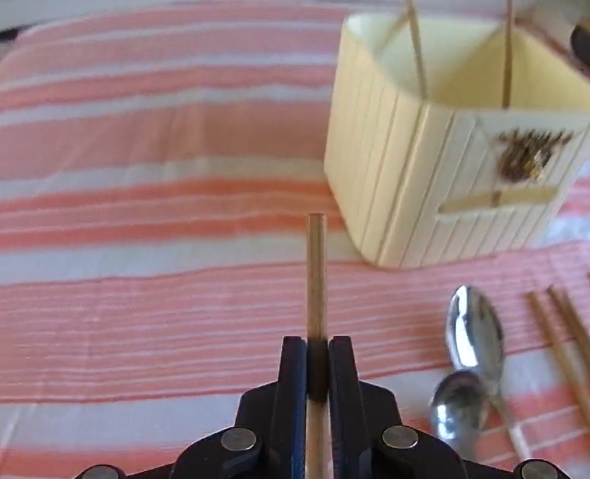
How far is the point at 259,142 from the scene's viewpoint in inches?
14.46

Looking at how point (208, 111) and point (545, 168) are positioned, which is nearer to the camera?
point (545, 168)

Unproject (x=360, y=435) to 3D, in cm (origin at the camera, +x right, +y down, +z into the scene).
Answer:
(1.2, 3.6, 7.6)

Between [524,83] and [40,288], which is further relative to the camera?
[524,83]

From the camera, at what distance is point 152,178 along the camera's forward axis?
1.083ft

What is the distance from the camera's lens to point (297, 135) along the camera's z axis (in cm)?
37.9

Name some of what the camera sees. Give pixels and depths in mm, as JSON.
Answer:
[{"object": "cream utensil holder", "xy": [455, 162], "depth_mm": 225}, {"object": "wooden chopstick", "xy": [314, 279], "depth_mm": 144}, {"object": "pink-and-white striped cloth", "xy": [113, 264], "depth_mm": 276}]

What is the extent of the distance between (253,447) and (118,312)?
20.8 centimetres

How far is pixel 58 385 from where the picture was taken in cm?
21.8

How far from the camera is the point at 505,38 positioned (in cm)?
29.8

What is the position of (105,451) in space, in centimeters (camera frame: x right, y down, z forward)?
(-9.8, 10.9, 19.8)

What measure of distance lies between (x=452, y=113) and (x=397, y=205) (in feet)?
0.22

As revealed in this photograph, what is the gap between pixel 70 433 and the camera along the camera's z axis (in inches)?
7.92

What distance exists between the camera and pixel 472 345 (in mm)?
237

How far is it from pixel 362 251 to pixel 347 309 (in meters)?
0.04

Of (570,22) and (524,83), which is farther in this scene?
(570,22)

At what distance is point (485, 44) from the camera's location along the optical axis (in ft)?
0.99

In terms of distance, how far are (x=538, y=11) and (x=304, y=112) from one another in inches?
23.12
